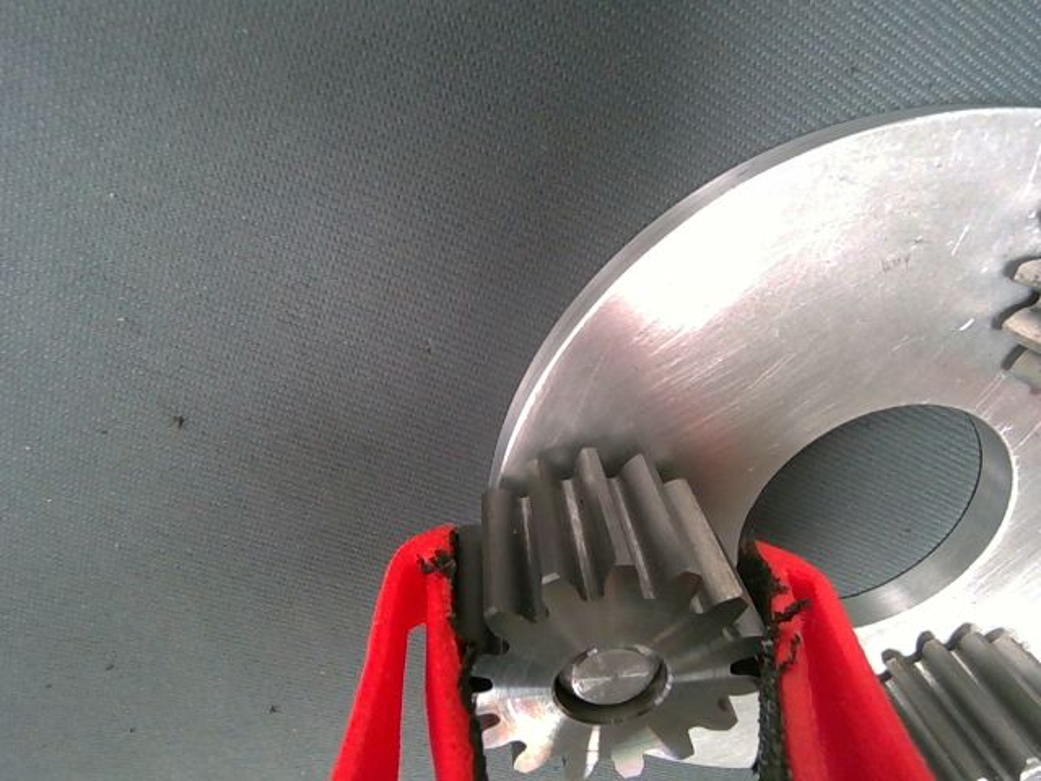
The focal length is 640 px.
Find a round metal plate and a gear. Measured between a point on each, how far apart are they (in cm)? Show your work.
Round metal plate: pixel (830, 285), depth ≈ 9.0 cm
Gear: pixel (620, 610), depth ≈ 7.9 cm
Difference across the image ≈ 5.3 cm
Depth difference = 9.0 - 7.9 = 1.1 cm
Straight-line distance = √(difference across the image² + depth difference²) = √(5.3² + 1.1²) = 5.4 cm
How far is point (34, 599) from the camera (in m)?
0.111
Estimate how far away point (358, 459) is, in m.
0.103
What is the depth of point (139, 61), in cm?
7.5
